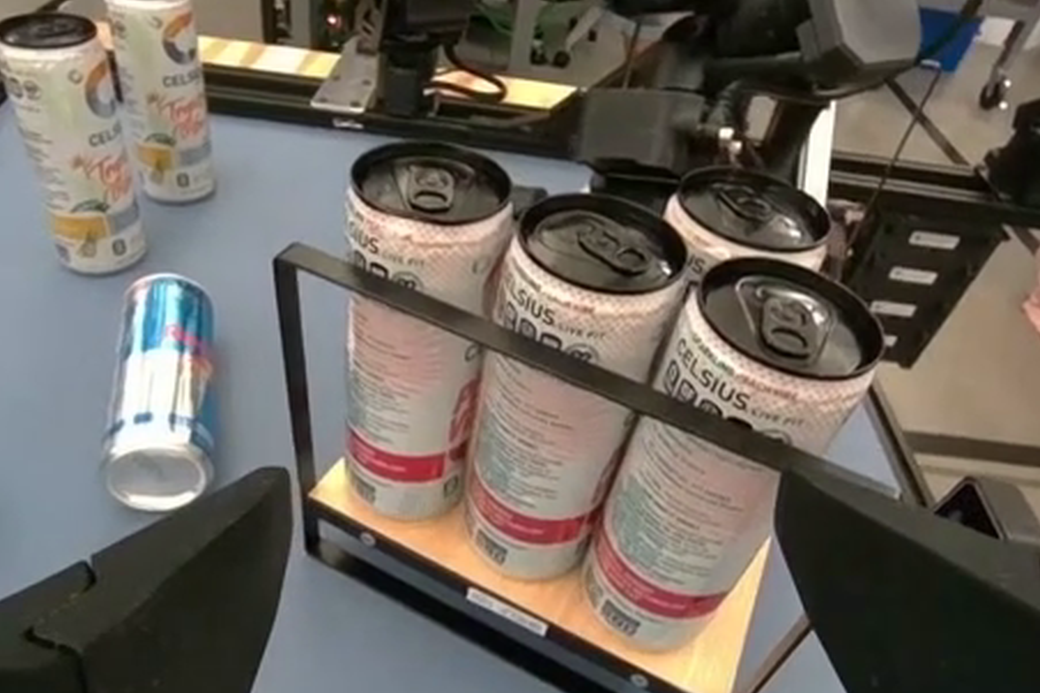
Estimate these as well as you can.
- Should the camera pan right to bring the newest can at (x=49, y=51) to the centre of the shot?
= no
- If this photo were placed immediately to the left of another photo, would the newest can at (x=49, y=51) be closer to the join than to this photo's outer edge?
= no
